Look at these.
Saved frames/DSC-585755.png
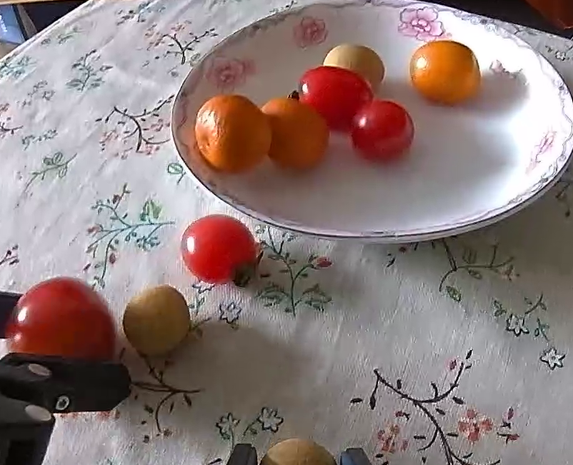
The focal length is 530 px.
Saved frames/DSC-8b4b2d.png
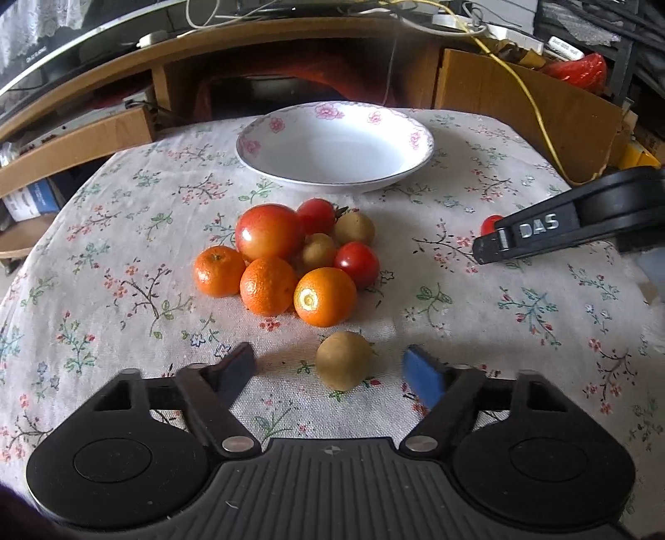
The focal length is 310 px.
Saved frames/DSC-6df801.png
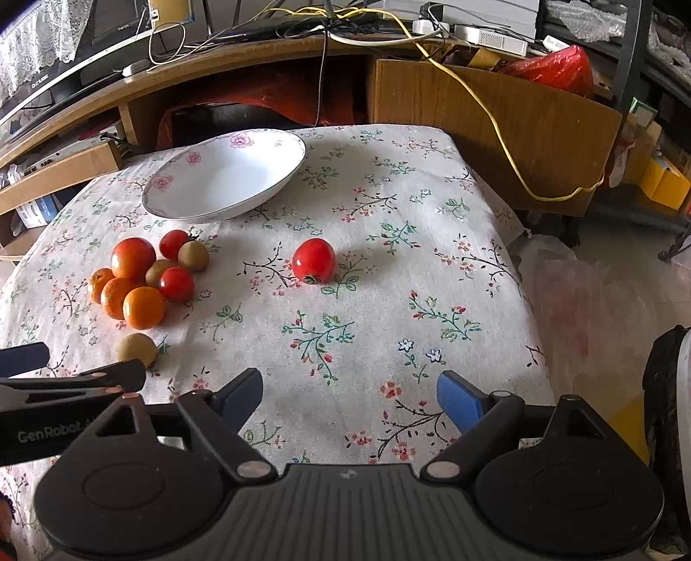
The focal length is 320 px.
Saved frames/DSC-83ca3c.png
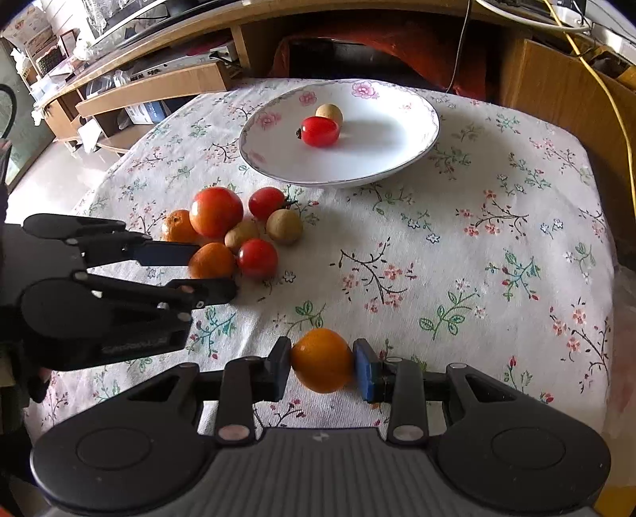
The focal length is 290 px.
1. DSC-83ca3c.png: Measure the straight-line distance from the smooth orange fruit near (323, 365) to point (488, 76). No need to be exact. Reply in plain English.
From the smooth orange fruit near (323, 365) to point (488, 76) it is 54 cm.
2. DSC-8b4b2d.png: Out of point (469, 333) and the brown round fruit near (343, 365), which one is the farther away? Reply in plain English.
From the camera's viewpoint, the farther of point (469, 333) and the brown round fruit near (343, 365) is point (469, 333).
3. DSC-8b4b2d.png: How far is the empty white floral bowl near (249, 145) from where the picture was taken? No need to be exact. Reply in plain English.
The distance between the lens and the empty white floral bowl near (249, 145) is 27 cm.
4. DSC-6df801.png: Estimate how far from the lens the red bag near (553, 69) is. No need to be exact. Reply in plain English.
Along the camera's viewing axis, the red bag near (553, 69) is 30 cm out.
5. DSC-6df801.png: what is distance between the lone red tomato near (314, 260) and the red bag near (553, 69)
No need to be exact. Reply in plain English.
The direct distance between the lone red tomato near (314, 260) and the red bag near (553, 69) works out to 45 cm.
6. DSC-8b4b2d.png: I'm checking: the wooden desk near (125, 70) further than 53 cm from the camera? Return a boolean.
False
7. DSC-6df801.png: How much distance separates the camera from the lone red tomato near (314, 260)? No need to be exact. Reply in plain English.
Measured from the camera, the lone red tomato near (314, 260) is 22 cm away.
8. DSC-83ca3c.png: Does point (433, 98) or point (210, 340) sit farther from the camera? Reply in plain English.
Of point (433, 98) and point (210, 340), the more remote from the camera is point (433, 98).
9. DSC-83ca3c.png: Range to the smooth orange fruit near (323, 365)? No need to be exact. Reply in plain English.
The range from the camera to the smooth orange fruit near (323, 365) is 12 cm.
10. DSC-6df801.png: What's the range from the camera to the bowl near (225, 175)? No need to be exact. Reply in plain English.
In camera coordinates, the bowl near (225, 175) has a depth of 33 cm.
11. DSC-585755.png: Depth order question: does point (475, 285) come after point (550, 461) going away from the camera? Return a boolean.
True
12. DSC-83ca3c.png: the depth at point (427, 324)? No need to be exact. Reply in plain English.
Seen from the camera, point (427, 324) lies at a depth of 17 cm.
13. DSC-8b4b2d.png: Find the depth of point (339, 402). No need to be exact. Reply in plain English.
Relative to the camera, point (339, 402) sits at a depth of 15 cm.
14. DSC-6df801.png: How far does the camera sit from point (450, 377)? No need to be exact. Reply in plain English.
Point (450, 377) appears at a camera distance of 12 cm.
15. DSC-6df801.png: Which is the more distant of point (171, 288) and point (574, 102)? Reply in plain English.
Between point (171, 288) and point (574, 102), the more distant from the lens is point (574, 102).
